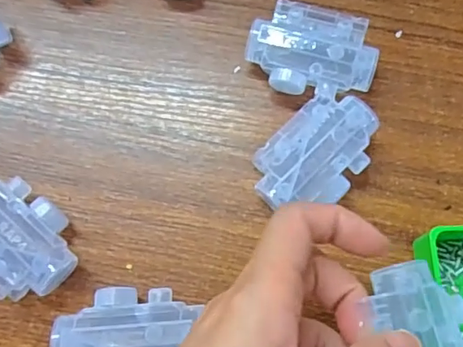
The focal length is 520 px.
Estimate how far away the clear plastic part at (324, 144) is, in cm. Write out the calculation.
Edge pixels: (267, 204), (369, 106)
Actual size ≈ 7.4 cm
Apparent size = sqrt((369 - 267)^2 + (204 - 106)^2) = 141 px
Depth = focal length * actual size / apparent size = 520 * 7.4 / 141 = 27.3 cm
